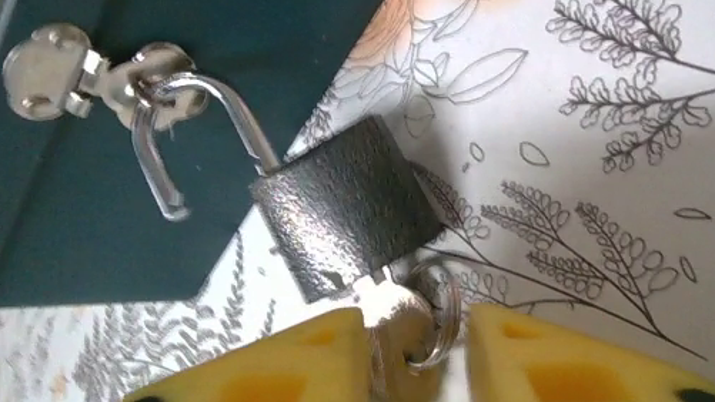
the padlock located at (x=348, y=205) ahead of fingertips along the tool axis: 2.2cm
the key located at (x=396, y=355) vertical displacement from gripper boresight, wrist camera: Down by 1.5cm
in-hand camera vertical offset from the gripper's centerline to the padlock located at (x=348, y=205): Up by 1.1cm
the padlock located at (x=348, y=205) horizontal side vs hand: Left
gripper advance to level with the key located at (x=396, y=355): 0.8cm
